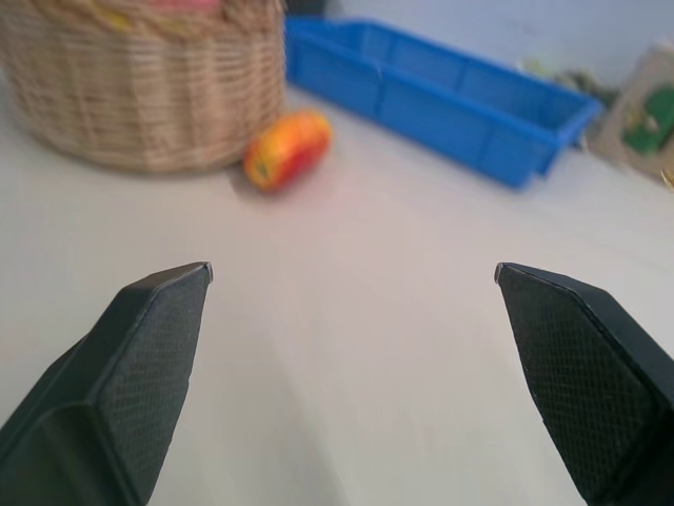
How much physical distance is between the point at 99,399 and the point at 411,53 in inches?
27.05

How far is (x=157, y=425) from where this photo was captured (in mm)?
70

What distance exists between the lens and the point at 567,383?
0.236ft

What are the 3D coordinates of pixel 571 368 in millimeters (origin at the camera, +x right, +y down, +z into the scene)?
(42, 20, 71)

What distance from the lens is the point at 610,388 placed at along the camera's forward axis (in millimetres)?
63

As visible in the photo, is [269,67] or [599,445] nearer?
[599,445]

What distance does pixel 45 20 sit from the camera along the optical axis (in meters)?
0.231

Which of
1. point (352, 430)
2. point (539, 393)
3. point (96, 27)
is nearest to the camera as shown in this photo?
point (539, 393)

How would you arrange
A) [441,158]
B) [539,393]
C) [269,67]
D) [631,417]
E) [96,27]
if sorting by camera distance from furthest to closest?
1. [441,158]
2. [269,67]
3. [96,27]
4. [539,393]
5. [631,417]

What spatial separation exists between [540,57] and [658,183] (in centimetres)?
27.5

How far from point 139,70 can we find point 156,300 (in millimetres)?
223

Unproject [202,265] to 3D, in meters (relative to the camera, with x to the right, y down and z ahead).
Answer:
(-0.030, 0.003, 0.097)

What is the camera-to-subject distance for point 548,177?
1.517 ft

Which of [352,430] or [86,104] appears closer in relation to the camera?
[352,430]

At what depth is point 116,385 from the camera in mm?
59

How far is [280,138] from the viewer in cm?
28.3

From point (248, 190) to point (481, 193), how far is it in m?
0.222

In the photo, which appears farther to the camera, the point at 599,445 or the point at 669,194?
the point at 669,194

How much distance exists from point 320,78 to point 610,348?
465 millimetres

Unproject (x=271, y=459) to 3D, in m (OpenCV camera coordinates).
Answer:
(-0.023, 0.078, 0.154)

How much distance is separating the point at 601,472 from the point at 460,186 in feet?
1.182

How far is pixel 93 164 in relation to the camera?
0.304m

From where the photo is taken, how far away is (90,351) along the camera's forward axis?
6.1 cm
